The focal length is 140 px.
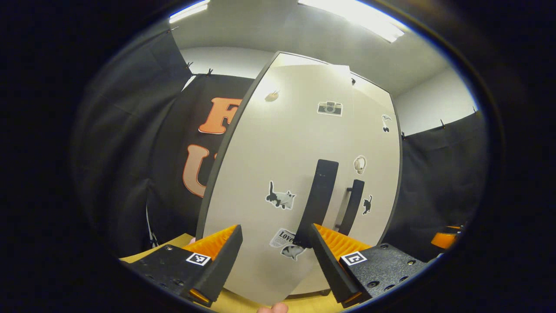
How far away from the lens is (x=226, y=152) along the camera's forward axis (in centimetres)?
32.4

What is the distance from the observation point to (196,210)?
2.456ft

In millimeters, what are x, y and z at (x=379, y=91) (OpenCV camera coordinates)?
(458, -341, 421)

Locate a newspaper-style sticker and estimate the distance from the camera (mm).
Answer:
[282,238], 276 mm

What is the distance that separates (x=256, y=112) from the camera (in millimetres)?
348

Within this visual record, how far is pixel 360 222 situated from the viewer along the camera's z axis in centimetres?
30.3

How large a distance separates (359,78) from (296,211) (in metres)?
0.631

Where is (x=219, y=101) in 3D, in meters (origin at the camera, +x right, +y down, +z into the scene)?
(-0.424, -0.479, 0.881)

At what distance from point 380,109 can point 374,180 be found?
0.312 meters

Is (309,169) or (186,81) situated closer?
(309,169)

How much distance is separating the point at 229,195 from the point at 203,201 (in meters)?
0.075

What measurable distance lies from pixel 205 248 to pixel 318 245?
0.104 m

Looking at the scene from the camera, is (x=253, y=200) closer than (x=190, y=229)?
Yes

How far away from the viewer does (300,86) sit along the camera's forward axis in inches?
13.86

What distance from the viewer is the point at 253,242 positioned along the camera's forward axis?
0.900ft

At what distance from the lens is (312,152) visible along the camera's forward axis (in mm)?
306

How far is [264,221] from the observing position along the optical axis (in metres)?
0.289
